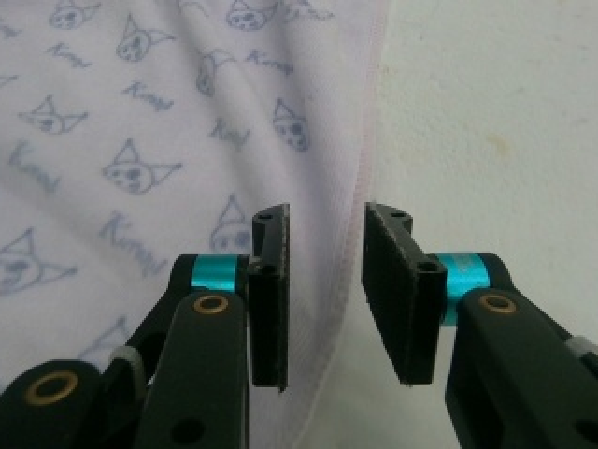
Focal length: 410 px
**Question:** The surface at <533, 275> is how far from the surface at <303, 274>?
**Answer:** 75 millimeters

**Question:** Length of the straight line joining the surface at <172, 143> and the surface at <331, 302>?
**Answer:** 95 millimeters

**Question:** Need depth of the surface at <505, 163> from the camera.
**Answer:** 156 millimeters

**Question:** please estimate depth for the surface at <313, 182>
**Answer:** 137 millimeters

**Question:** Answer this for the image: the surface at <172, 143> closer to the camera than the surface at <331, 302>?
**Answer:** no

